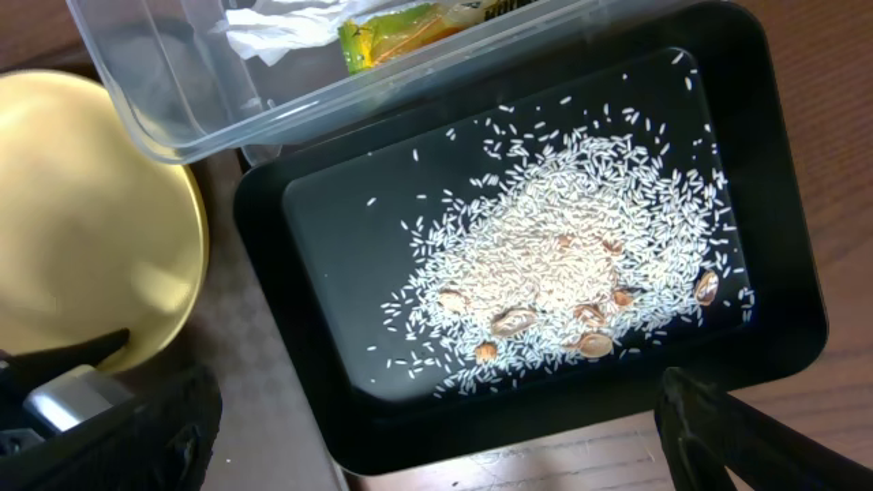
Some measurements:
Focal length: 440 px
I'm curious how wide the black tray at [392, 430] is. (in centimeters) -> 27.3
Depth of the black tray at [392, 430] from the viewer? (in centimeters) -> 28.6
